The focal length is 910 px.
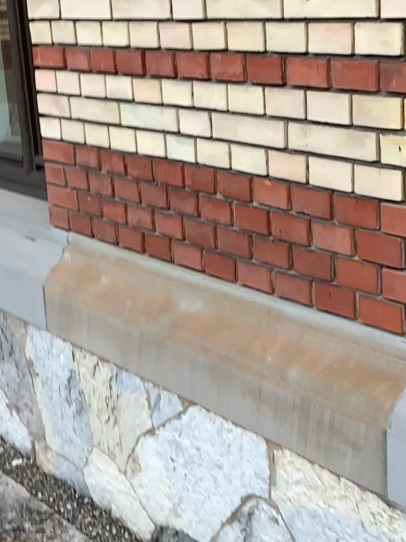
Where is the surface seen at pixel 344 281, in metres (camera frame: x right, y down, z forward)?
(0.30, 0.02, 1.95)

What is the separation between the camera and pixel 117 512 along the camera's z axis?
9.18 ft

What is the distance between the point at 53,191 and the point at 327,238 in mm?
1220

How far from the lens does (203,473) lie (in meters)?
2.41

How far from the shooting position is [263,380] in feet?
6.90

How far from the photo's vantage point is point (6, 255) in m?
3.13

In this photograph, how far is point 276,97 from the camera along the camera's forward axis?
1968 millimetres

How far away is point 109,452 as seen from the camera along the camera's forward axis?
2.73 m

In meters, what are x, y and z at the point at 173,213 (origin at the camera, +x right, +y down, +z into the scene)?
(-0.08, -0.15, 2.40)

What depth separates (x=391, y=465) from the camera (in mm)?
1814

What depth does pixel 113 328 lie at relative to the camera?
257cm

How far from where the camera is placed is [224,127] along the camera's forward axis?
2.13 meters

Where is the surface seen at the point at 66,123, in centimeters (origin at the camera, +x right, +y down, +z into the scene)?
(-41, -45, 273)
